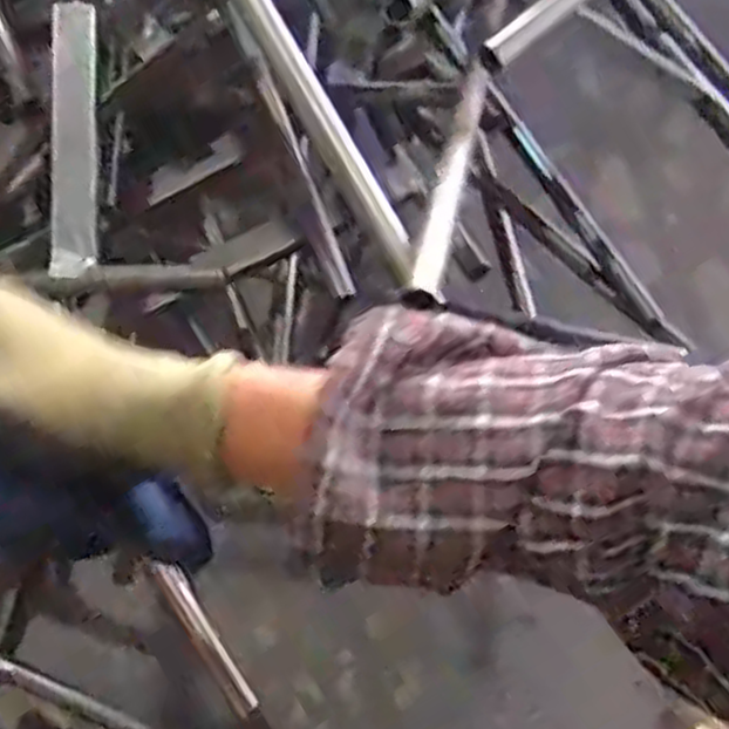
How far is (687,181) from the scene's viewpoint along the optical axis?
3.255ft

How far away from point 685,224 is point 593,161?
0.377ft

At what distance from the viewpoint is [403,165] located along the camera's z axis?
2.402 ft

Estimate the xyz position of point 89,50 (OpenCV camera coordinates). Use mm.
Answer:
(-185, -209, 617)

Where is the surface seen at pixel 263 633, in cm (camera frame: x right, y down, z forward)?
(-9.1, 23.8, 79.9)

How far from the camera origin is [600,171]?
3.282 feet

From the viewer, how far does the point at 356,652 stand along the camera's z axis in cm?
81.9

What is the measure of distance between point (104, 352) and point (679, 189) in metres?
0.79

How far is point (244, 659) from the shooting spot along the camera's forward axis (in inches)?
30.89

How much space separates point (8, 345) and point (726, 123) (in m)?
0.58

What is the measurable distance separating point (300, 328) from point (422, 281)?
34.9cm

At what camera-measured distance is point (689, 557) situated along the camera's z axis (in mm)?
322

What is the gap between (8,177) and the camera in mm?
628

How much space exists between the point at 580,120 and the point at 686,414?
734 millimetres

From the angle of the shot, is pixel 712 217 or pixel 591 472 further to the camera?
pixel 712 217

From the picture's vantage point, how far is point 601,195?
1004 mm

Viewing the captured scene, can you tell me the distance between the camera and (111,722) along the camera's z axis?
75.8 centimetres

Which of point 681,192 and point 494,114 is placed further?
point 681,192

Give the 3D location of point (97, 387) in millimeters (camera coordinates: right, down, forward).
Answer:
(-98, 8, 331)

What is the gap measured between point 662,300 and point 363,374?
0.75m

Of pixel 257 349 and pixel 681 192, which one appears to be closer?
pixel 257 349

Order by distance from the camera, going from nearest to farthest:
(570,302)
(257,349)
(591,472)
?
(591,472) → (257,349) → (570,302)

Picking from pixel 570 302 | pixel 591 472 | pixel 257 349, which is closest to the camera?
pixel 591 472
